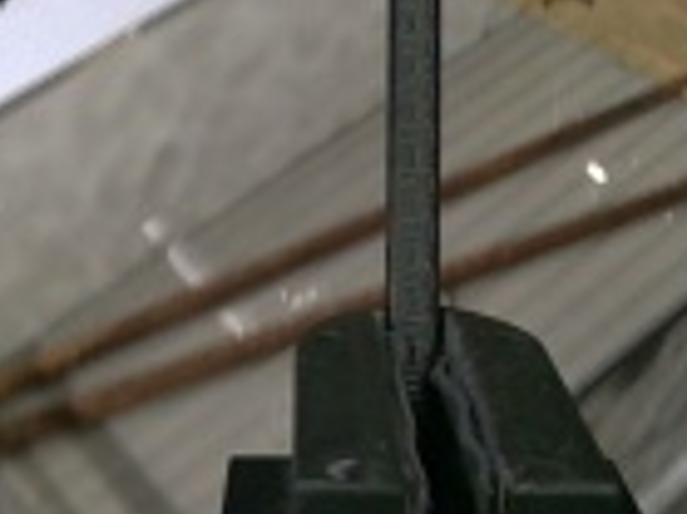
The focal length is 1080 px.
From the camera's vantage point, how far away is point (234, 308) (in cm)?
30.9

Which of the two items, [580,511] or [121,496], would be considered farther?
[121,496]

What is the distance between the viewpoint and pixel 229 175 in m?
0.33

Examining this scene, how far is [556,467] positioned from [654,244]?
245mm

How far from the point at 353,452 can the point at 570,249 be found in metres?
0.24

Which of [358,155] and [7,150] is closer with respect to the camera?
[7,150]

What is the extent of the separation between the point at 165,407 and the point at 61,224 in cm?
5.9

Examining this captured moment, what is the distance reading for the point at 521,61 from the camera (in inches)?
14.31

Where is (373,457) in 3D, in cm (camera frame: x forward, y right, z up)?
(7.8, 0.2, -1.5)

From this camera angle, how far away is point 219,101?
31.2cm

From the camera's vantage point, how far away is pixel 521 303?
299mm

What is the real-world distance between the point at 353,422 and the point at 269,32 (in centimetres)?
24.0

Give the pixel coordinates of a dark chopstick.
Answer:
(407, 22)

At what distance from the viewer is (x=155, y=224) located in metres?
0.32

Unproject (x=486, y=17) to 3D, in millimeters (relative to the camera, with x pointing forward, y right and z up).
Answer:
(372, 48, 81)

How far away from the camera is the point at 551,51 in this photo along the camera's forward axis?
36.5 cm

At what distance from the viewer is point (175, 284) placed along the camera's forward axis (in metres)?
0.32

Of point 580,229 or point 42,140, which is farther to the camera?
point 580,229
